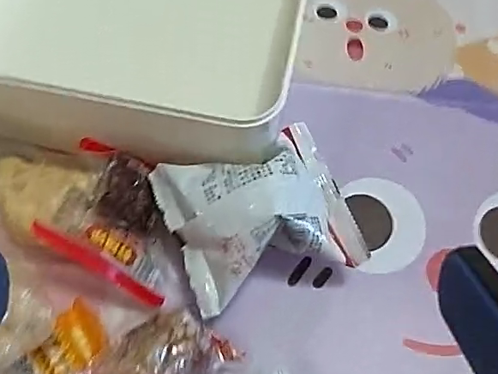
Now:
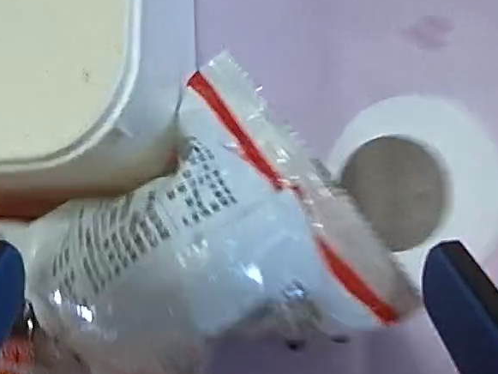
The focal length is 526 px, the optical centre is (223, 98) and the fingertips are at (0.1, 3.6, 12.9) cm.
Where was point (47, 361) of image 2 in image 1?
[149, 255]
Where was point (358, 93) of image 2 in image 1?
[356, 170]
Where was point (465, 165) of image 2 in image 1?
[404, 221]
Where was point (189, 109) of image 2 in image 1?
[281, 140]
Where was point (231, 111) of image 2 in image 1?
[301, 145]
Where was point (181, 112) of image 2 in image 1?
[277, 140]
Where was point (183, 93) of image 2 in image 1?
[280, 132]
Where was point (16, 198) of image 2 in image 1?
[170, 154]
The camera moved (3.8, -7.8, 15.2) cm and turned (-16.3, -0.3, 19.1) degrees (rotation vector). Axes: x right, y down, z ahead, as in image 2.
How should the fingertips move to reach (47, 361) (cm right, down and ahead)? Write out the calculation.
In image 1: (149, 255)
Lens distortion: too large to triangulate
Estimated depth ≈ 16.2 cm
Right of the camera ≈ -6.2 cm
Down from the camera ≈ 9.3 cm
Offset = (right, down, depth) − fingertips = (-6.2, 9.3, 16.2) − (0.1, 3.6, 12.9) = (-6.3, 5.7, 3.3) cm
Between the fingers? no
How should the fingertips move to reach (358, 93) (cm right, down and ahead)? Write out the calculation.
In image 1: (356, 170)
Lens distortion: small
Corrected for the turn = (356, 170) rotated by (16.3, 0.3, -19.1) degrees = (352, -27)
Shift in y = -27 − 93 = -120 px
Pixels from centre = -27 − 98 = -125 px
Depth = (focal length × move down − pixels from centre × move ahead) ÷ shift = (526 × (-7.8) − (-125) × 15.2) ÷ (-120) = (-4102.8 − (-1900)) ÷ (-120) = -2202.8 ÷ (-120) = 18.4 cm
Right of the camera = (x − centre x) × depth ÷ focal length = (358 − 223) × 18.4 ÷ 526 = 4.7 cm
Down from the camera = (y − centre y) × depth ÷ focal length = (93 − 98) × 18.4 ÷ 526 = -0.2 cm
Offset = (right, down, depth) − fingertips = (4.7, -0.2, 18.4) − (0.1, 3.6, 12.9) = (4.6, -3.8, 5.5) cm
Between the fingers? no
